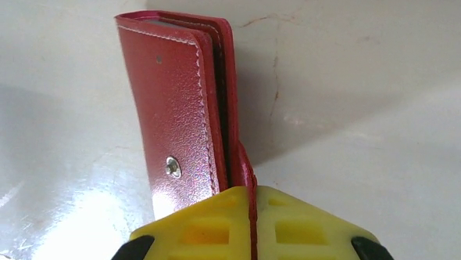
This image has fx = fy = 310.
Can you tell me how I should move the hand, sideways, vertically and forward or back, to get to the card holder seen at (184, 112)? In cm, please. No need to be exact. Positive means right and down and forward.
(-2, -2, +1)
